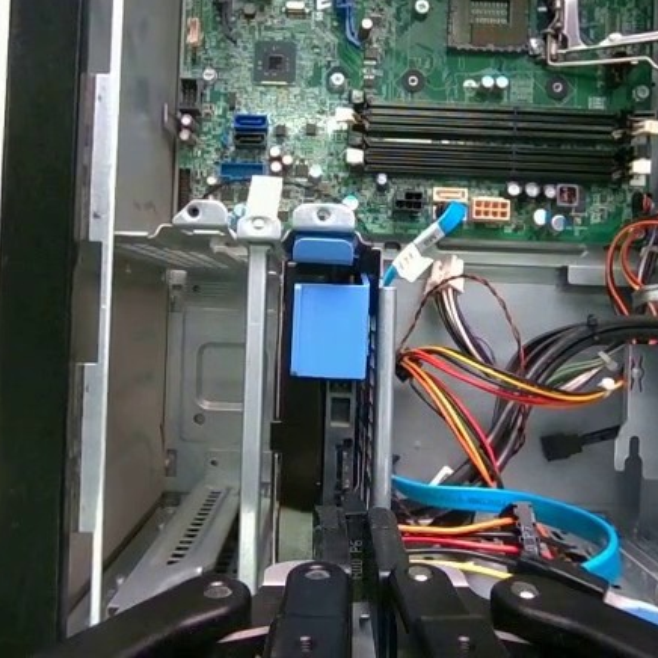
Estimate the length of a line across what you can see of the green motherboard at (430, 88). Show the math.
True size ≈ 24.3 cm
Edges: (181, 88), (649, 88)
Size in the image = 649 - 181 = 468 px
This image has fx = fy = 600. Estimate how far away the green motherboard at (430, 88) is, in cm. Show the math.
Depth = focal length × true size / size in the image = 600 × 24.3 / 468 = 31.2 cm
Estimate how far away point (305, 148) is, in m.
0.309
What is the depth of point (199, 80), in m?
0.304
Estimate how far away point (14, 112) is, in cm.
15.1
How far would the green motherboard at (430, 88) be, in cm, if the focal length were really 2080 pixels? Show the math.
Depth = focal length × true size / size in the image = 2080 × 24.3 / 468 = 108.0 cm
